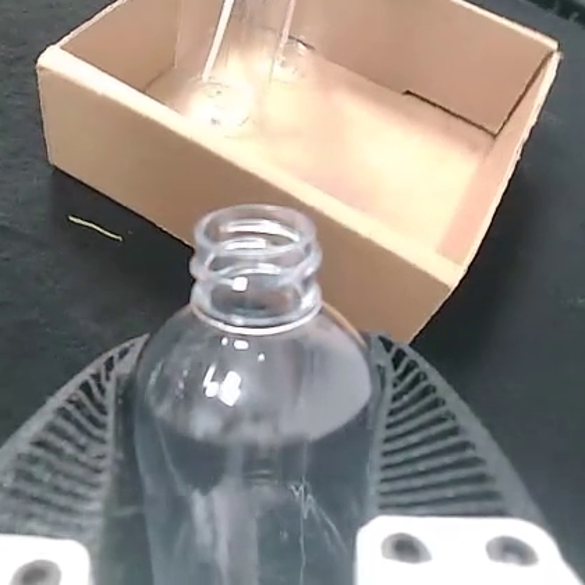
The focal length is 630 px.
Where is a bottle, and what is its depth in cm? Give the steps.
Position in the image: (255, 390)
Opposite edges: (135, 394), (375, 394)
Size in pixels = 375 − 135 = 240 px
Real size ≈ 4.8 cm
Depth = focal length × real size ÷ size in pixels = 630 × 4.8 ÷ 240 = 12.6 cm
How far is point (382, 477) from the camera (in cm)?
10.5
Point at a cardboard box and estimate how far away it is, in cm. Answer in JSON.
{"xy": [394, 139], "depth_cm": 28.3}
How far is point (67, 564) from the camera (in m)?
0.087
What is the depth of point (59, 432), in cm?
11.4
